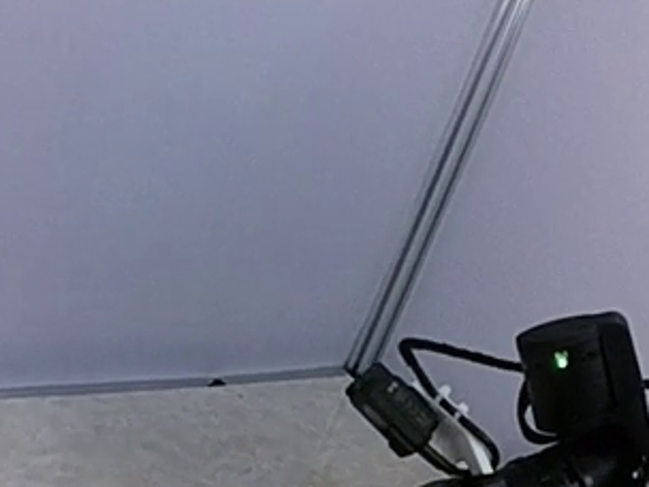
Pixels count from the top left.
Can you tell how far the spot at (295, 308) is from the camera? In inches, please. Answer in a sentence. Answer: The distance from the camera to the spot at (295, 308) is 35.2 in.
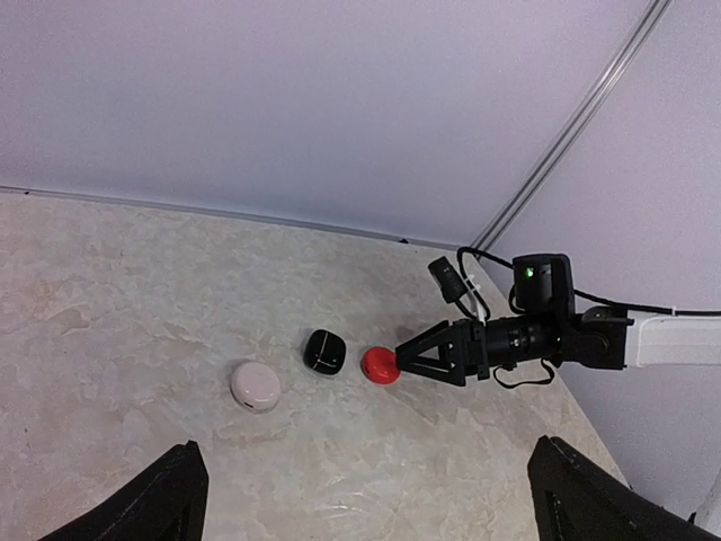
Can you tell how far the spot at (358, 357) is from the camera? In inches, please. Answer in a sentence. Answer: The distance from the camera to the spot at (358, 357) is 18.8 in.
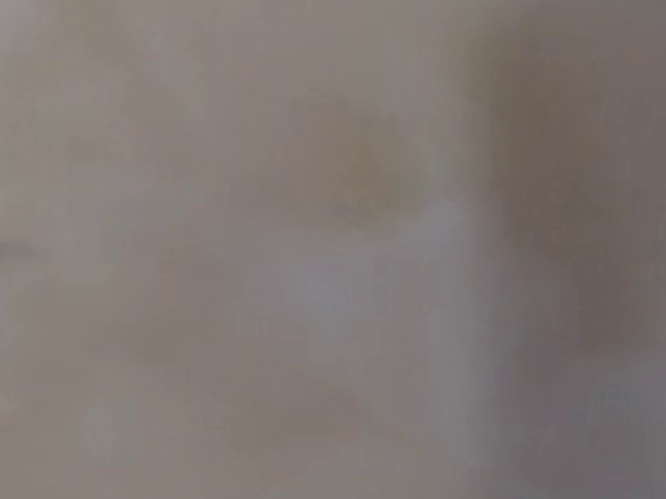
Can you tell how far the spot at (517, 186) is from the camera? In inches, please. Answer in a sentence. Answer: The distance from the camera to the spot at (517, 186) is 3.5 in.
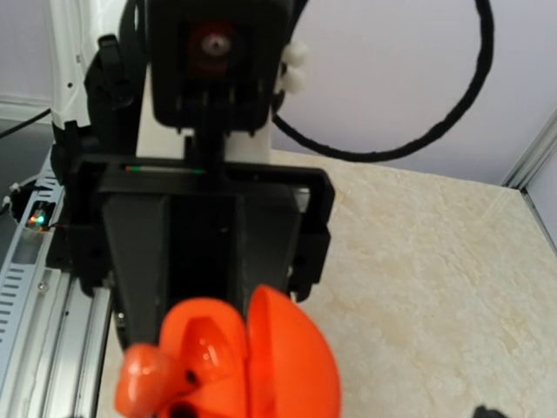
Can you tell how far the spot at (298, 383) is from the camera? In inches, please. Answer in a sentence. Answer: The distance from the camera to the spot at (298, 383) is 3.2 in.
